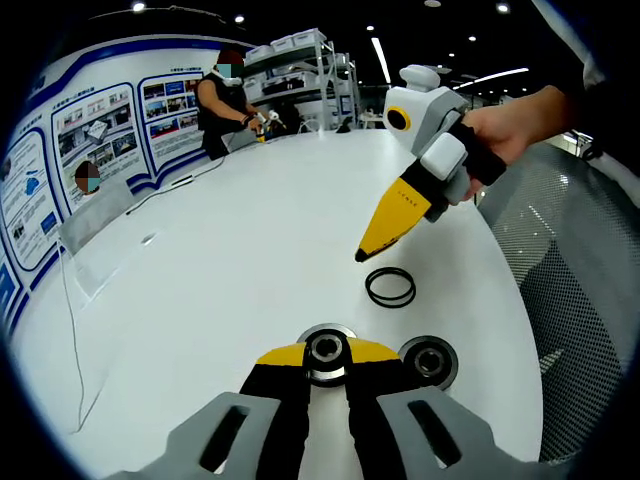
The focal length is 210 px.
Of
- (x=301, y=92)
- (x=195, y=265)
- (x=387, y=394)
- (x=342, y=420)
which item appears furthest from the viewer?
(x=301, y=92)

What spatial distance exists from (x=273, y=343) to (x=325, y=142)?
95.0cm

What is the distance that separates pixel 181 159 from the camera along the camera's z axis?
1.741 meters

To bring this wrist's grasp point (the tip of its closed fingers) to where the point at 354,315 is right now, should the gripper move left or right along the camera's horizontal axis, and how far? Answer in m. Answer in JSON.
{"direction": "right", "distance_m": 0.020}

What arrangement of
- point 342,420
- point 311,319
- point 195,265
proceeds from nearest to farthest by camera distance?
1. point 342,420
2. point 311,319
3. point 195,265

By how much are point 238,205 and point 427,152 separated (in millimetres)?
357

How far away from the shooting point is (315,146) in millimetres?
850

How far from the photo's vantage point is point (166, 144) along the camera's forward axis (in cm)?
151.1

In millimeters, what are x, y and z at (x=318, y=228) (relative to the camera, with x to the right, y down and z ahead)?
(-8, -22, 276)

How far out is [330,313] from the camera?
0.165 metres

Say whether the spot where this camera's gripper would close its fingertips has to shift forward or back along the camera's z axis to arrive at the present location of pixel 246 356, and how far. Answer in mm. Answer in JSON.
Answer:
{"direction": "forward", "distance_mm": 21}

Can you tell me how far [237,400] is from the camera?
54 mm

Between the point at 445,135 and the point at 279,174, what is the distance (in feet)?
1.567

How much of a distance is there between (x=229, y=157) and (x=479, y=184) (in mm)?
1158

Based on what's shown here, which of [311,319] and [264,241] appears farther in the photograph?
[264,241]

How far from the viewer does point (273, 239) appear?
0.873 ft

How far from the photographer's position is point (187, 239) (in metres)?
0.300

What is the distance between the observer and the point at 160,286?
208mm

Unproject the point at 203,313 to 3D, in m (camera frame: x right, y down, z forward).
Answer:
(-0.117, 0.066, 0.173)

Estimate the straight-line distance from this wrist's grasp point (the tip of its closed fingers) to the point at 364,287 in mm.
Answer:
79

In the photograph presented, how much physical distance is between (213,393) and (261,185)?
441 mm

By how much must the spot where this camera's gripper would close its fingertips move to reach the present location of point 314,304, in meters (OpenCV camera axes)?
(-0.012, -0.008, 0.059)

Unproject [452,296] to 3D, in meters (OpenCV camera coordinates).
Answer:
(0.113, 0.045, 0.159)

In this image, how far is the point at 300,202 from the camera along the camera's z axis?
1.160ft

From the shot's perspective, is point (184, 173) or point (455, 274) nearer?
point (455, 274)

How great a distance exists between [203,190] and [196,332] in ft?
1.668
